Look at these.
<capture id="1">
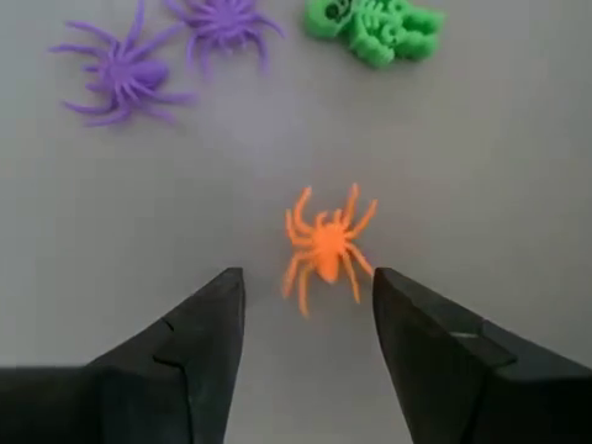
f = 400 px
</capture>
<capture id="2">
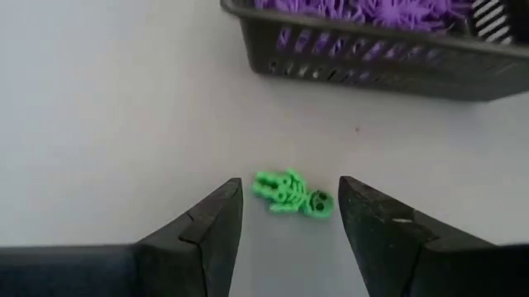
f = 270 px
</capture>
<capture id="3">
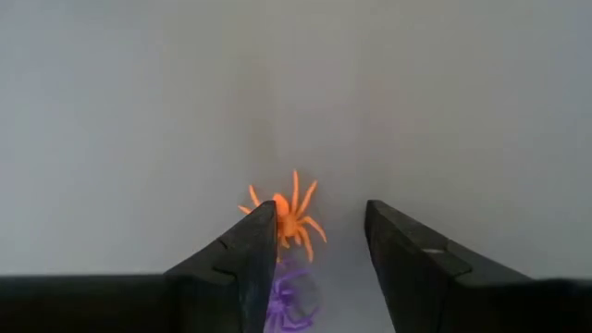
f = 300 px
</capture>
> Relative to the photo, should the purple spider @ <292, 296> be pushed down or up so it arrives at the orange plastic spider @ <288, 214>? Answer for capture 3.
Up.
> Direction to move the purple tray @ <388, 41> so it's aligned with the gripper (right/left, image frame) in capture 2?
Left.
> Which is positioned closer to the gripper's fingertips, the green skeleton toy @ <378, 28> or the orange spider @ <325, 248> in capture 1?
The orange spider.
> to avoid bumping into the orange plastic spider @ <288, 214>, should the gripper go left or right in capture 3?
Right.
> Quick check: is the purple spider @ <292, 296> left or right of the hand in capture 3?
Left.
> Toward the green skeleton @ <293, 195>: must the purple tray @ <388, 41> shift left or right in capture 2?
Left.
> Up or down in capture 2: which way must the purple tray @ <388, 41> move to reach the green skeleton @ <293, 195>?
Down.
